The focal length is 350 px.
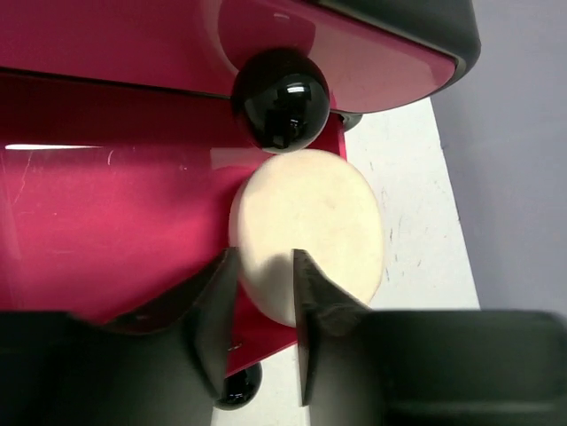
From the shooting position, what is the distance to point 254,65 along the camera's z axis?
0.099 metres

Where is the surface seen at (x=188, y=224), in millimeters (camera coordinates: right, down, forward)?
(-44, 4, 172)

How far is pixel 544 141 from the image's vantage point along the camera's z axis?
0.441 metres

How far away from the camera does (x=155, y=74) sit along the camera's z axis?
0.336ft

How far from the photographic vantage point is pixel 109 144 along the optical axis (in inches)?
5.84

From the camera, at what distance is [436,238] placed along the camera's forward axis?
44.4cm

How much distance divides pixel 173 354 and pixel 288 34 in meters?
0.084

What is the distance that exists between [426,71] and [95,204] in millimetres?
145

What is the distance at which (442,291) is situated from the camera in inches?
17.08

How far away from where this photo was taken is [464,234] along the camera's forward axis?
1.653ft

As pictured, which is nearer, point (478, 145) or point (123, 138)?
point (123, 138)

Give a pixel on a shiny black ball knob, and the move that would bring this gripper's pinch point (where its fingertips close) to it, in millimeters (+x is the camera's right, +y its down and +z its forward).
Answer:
(281, 99), offset (7, -50, -51)

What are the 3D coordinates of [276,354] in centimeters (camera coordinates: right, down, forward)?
(0.0, 10.9, 27.3)

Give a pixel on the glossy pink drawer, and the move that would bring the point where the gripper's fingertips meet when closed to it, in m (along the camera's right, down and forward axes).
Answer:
(106, 213), offset (-0.068, -0.018, -0.001)

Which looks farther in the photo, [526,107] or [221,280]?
[526,107]

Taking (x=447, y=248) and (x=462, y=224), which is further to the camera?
(x=462, y=224)

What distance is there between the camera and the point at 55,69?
0.091m

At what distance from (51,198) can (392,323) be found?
5.64 inches

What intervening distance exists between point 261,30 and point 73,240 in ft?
0.360
